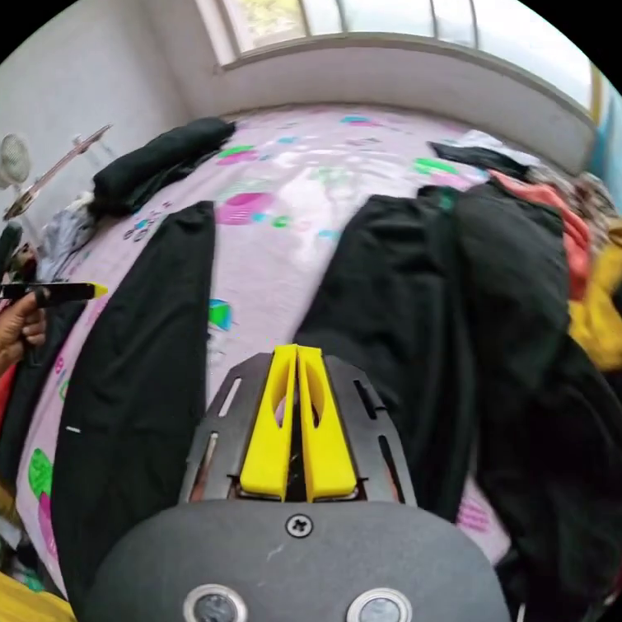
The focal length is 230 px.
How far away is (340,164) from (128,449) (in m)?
0.758

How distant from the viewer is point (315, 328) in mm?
291

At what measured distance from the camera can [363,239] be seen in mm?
344

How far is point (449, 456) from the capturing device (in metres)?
0.179

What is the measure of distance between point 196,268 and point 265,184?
0.313 meters

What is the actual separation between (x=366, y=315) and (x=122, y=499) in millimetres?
415

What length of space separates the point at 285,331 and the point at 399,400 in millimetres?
165

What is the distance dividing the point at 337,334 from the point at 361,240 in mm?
156

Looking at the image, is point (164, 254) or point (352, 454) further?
point (164, 254)

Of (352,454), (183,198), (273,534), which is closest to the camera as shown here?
(273,534)

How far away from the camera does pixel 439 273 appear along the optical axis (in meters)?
0.282

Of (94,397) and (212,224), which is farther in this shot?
(212,224)

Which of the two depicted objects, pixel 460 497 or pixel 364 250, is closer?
pixel 460 497

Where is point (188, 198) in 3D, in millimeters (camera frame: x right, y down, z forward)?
(-349, -341, 584)

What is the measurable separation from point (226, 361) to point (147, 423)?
0.144 meters

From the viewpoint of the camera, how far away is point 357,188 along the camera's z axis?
1.585ft

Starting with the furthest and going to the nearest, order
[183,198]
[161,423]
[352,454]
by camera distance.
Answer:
1. [183,198]
2. [161,423]
3. [352,454]

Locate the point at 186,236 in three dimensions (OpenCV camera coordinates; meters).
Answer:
(-0.254, -0.163, 0.429)

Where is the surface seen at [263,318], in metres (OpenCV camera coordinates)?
(-0.066, 0.010, 0.318)

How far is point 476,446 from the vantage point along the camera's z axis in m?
0.191

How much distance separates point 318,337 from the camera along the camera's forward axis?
283 millimetres

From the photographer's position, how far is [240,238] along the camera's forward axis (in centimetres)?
42.6

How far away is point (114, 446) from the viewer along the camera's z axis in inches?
8.40
